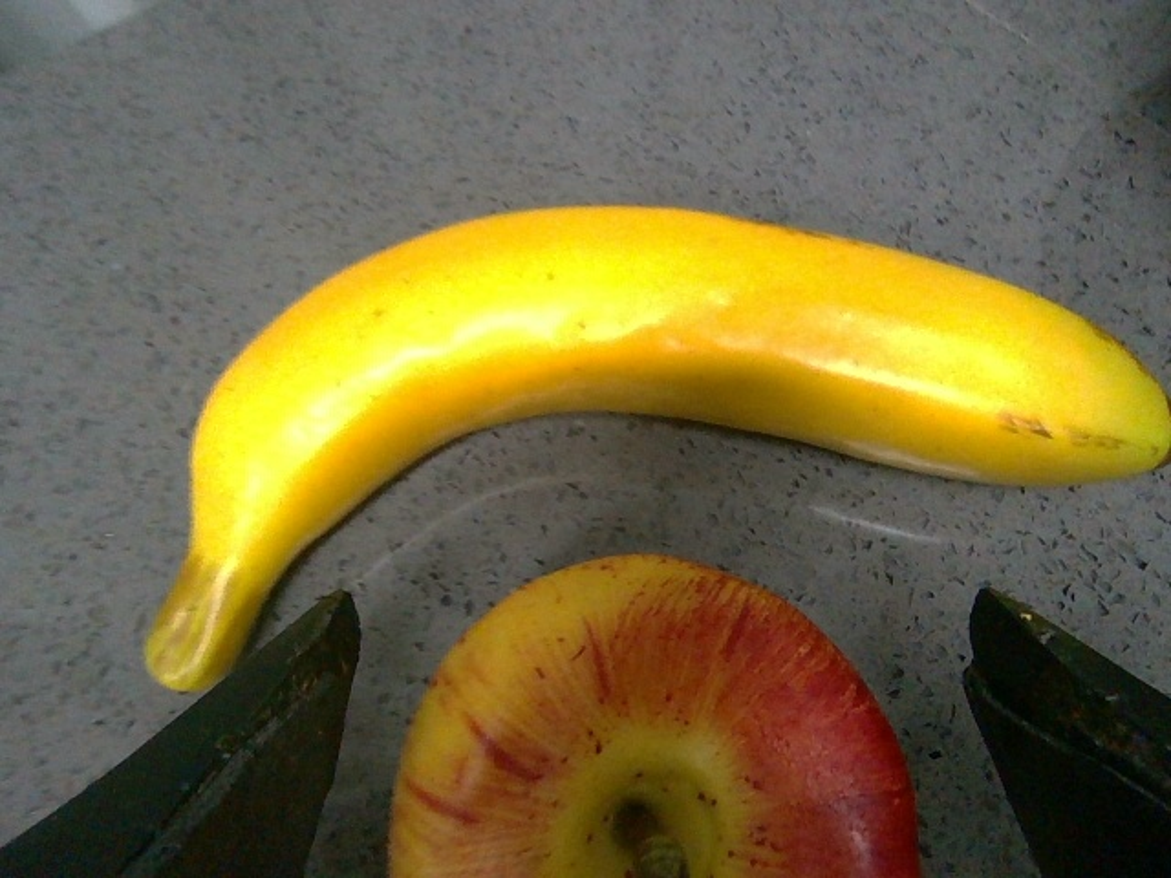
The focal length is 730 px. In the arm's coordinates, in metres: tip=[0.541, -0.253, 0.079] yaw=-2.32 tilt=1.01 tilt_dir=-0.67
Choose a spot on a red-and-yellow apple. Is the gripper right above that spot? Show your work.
Red-and-yellow apple: at (659, 741)
Spot straight below the gripper: (649, 603)
Offset right in the image ≈ 0.001 m
Offset up in the image ≈ -0.020 m
Image right, in the arm's axes = (cos(yaw), sin(yaw)) = (cos(-2.32), sin(-2.32)) = (-0.681, -0.732)
Image up, in the arm's axes = (-sin(yaw), cos(yaw)) = (0.732, -0.681)
Move = offset right × image right + offset up × image up = 0.001 × (-0.681, -0.732) + (-0.020) × (0.732, -0.681) = (-0.015, 0.013) m
New position = tip + move = (0.541, -0.253) + (-0.015, 0.013) = (0.526, -0.240) m
Length of the move = √((-0.015)² + 0.013²) = 0.01985 m
Lined up (within 0.02 m)? 0.01985 < 0.02, so yes
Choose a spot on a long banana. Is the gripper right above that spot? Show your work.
Long banana: at (641, 357)
Spot straight below the gripper: (649, 603)
Offset right in the image ≈ 0.000 m
Offset up in the image ≈ 0.050 m
Image right, in the arm's axes = (cos(yaw), sin(yaw)) = (cos(-2.32), sin(-2.32)) = (-0.681, -0.732)
Image up, in the arm's axes = (-sin(yaw), cos(yaw)) = (0.732, -0.681)
Move = offset right × image right + offset up × image up = 0.000 × (-0.681, -0.732) + 0.050 × (0.732, -0.681) = (0.037, -0.034) m
New position = tip + move = (0.541, -0.253) + (0.037, -0.034) = (0.578, -0.287) m
Length of the move = √(0.037² + (-0.034)²) = 0.050 m
Lined up (within 0.02 m)? 0.050 ≥ 0.02, so no
